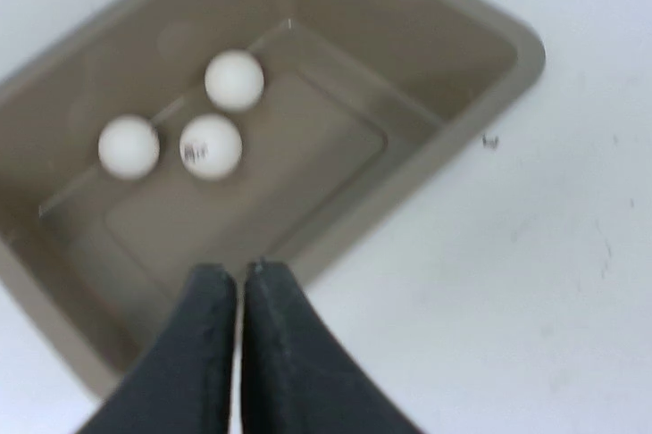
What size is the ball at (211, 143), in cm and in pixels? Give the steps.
Actual size ≈ 4.1 cm
Edges: (211, 114), (211, 179)
Apparent size = 179 − 114 = 65 px
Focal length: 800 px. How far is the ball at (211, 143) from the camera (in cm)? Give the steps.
Depth = focal length × actual size / apparent size = 800 × 4.1 / 65 = 50.5 cm
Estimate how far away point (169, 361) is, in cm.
8.6
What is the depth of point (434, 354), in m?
0.440
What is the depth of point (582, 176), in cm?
48.7
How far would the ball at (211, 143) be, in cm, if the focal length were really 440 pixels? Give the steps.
Depth = focal length × actual size / apparent size = 440 × 4.1 / 65 = 27.8 cm
